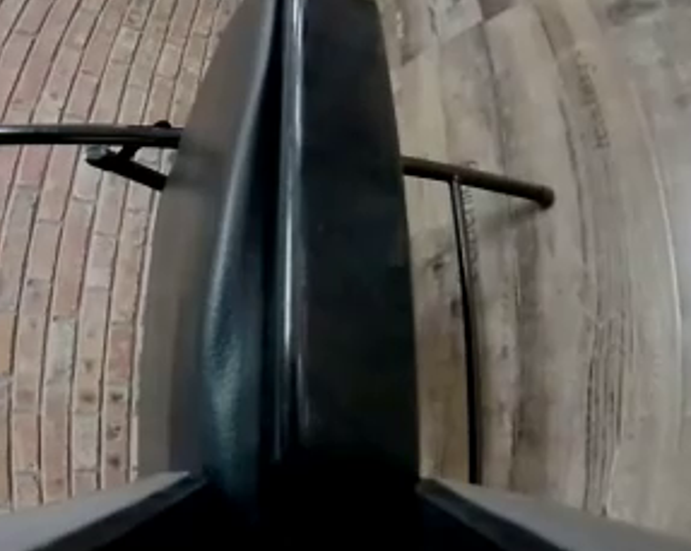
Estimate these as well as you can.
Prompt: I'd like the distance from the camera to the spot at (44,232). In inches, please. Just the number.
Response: 22.6

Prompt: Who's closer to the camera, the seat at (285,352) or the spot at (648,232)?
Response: seat at (285,352)

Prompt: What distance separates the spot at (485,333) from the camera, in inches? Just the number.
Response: 19.9

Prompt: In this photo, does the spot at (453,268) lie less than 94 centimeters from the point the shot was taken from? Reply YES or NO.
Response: YES

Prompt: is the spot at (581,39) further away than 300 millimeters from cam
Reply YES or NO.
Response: YES

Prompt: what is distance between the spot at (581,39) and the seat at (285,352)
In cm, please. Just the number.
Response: 63.3

